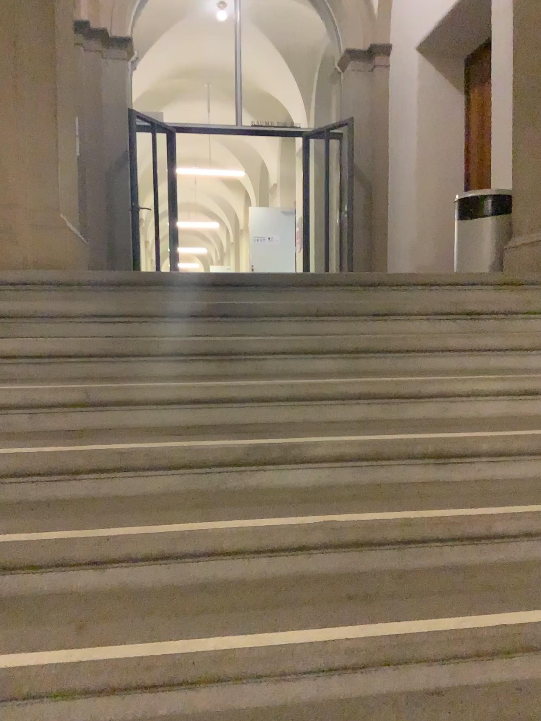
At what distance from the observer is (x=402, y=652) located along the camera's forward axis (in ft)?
4.70

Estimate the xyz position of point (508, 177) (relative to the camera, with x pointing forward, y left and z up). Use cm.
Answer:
(433, -160, 124)

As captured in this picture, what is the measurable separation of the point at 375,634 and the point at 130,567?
25.2 inches

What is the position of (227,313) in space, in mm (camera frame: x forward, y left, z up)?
(2909, 197, 214)

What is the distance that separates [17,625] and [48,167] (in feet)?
8.13

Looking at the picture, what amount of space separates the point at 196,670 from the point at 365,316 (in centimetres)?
195

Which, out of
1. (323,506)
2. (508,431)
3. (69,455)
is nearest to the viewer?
(323,506)

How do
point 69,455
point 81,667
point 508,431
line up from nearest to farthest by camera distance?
point 81,667 < point 69,455 < point 508,431

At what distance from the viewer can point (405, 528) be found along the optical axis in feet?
5.88

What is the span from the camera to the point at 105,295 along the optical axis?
2913 millimetres

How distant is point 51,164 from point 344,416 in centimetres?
210

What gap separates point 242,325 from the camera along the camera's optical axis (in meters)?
2.86

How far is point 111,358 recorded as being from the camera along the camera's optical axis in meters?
2.55

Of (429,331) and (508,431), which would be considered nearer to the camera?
(508,431)

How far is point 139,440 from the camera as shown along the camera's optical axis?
6.95 ft

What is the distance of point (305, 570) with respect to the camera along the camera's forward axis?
67.6 inches

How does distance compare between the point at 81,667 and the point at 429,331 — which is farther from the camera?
the point at 429,331

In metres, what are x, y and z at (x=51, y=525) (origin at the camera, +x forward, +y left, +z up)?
(1.71, 0.58, -0.44)

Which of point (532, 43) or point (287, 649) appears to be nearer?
point (287, 649)

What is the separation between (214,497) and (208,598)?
0.34 meters

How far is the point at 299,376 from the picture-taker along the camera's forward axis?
2510 mm

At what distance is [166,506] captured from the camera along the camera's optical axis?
6.00 feet

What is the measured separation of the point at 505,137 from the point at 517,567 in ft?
11.1
